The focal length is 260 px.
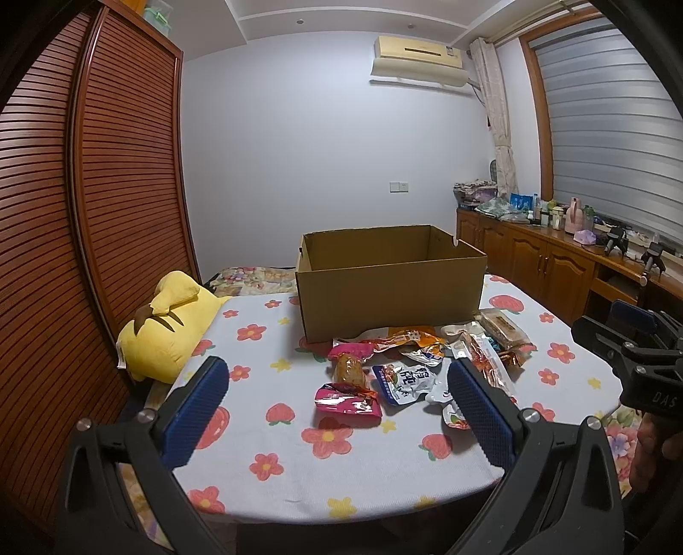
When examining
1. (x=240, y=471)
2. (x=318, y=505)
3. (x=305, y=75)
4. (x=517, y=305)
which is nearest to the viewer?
(x=318, y=505)

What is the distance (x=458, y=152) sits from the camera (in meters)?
2.07

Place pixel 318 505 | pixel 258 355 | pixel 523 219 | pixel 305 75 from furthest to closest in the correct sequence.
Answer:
pixel 305 75 → pixel 523 219 → pixel 258 355 → pixel 318 505

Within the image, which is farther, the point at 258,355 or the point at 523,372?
the point at 258,355

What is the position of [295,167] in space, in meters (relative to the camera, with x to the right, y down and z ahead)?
(-0.363, -0.963, 2.014)

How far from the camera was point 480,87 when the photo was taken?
5.314ft

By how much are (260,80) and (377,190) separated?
145.4cm

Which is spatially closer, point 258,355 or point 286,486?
point 286,486

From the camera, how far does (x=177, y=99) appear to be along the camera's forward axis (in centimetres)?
90.3

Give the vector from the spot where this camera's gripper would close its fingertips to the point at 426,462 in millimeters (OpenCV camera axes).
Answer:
(86, 140, 73)

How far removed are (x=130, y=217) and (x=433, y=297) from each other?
1.00m

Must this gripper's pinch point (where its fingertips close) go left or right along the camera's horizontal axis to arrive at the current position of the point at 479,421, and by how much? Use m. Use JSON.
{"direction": "right", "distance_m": 0.050}

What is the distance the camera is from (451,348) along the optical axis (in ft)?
1.14

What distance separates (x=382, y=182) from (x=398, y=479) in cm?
223.9

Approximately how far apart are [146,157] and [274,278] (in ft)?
3.06

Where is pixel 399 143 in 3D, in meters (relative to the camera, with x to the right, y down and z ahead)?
(0.523, -1.223, 2.008)

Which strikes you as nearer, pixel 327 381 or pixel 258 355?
pixel 327 381

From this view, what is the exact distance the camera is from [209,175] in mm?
1933

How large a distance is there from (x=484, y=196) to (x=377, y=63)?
1.45 metres

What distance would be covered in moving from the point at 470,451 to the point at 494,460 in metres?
0.20

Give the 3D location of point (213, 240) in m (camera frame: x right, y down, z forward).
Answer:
(-1.140, -0.388, 2.162)

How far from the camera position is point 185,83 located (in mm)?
1542

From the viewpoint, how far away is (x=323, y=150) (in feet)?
6.50

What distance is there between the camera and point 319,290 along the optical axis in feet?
1.22

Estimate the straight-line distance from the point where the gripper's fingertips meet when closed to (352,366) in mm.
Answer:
188

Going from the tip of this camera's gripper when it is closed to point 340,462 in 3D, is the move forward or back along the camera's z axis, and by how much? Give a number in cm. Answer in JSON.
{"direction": "forward", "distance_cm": 8.3}

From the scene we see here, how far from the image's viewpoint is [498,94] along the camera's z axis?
149.1 centimetres
